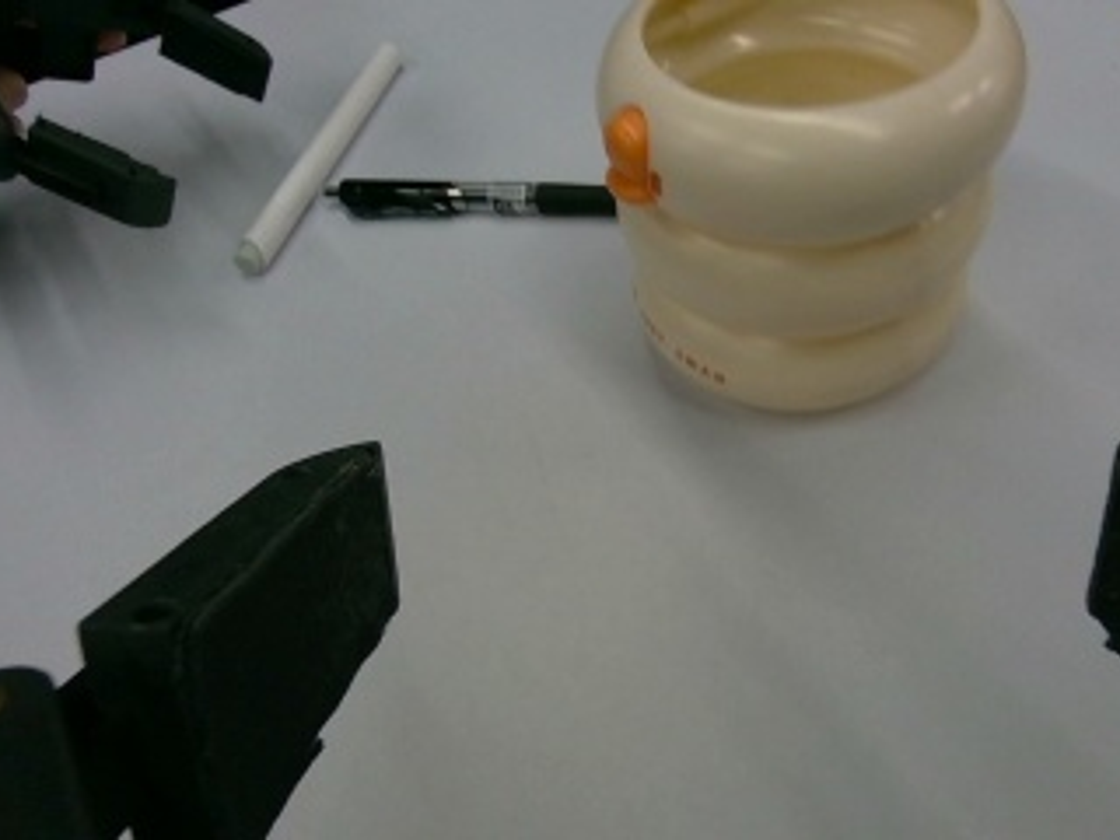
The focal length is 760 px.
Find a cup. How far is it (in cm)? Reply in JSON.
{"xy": [817, 194], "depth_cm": 16.6}
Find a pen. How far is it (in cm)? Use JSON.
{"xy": [470, 197], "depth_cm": 29.6}
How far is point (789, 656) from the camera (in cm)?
19.0
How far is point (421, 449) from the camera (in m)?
0.24
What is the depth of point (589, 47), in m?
0.36
